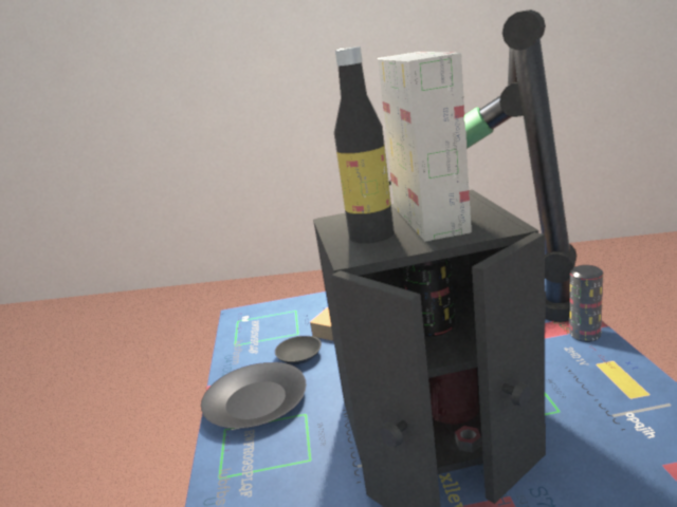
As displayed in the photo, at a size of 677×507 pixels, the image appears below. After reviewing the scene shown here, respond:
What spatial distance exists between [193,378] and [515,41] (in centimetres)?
224.5

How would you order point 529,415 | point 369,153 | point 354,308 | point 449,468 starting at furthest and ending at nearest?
point 449,468 → point 529,415 → point 369,153 → point 354,308

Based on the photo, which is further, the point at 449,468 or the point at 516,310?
the point at 449,468

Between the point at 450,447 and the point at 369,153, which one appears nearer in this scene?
the point at 369,153

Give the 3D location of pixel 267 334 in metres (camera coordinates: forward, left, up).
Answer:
(1.196, 0.155, -0.175)

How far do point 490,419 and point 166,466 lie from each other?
1.81 m

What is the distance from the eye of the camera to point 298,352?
1101 millimetres

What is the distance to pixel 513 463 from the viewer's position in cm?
70.7

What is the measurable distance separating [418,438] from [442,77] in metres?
0.40

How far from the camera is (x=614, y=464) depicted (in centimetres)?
73.4

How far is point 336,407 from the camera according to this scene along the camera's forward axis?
92.9 cm

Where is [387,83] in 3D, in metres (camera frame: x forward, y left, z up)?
(0.709, -0.063, 0.218)

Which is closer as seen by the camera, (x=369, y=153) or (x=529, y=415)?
(x=369, y=153)

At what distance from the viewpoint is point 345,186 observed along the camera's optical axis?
2.230 feet

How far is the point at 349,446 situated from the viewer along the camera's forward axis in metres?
0.84

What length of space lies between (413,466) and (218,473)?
13.15 inches

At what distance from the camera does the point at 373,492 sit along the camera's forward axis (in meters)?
0.72

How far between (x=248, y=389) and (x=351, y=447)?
0.26 meters

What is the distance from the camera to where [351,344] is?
2.097ft

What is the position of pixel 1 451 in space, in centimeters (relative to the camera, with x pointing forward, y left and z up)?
(236.2, 144.2, -84.9)

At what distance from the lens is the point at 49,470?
86.78 inches

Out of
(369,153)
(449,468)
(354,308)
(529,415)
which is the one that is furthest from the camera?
(449,468)

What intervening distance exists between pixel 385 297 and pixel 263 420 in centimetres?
43.6
